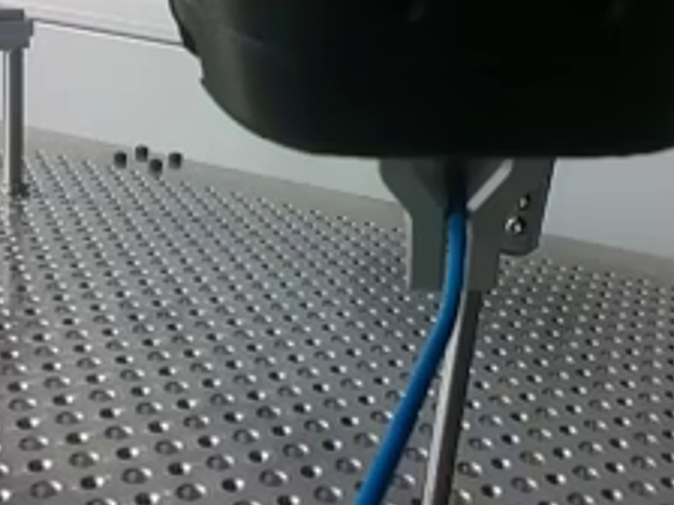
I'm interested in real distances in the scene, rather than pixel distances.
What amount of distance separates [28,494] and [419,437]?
0.140m

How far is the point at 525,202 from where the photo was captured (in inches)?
9.21

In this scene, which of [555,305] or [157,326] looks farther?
[555,305]

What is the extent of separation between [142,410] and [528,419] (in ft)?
0.502

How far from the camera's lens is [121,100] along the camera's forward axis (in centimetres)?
124.4

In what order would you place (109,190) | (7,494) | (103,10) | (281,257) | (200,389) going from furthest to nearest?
1. (103,10)
2. (109,190)
3. (281,257)
4. (200,389)
5. (7,494)

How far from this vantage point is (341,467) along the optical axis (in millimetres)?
329

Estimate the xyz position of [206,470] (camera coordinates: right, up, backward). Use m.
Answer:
(-0.044, -0.074, -0.315)

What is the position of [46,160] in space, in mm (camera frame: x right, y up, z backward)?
(-209, 66, -670)

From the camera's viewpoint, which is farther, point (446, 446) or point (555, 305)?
point (555, 305)

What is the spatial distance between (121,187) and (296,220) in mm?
126

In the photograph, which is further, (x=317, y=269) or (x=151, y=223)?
(x=151, y=223)

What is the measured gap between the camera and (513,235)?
237 millimetres

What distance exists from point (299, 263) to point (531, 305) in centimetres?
13.2

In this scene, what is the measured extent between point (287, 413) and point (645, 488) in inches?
5.39

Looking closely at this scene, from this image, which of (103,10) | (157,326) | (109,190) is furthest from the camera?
(103,10)

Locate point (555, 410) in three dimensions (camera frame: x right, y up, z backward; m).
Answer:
(0.092, -0.066, -0.382)

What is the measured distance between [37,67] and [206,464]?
1078mm

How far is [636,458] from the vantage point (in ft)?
1.155

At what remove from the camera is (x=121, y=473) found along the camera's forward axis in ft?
1.013

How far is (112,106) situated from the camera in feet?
4.106

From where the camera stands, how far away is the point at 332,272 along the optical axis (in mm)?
514

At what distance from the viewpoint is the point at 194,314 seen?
17.48 inches
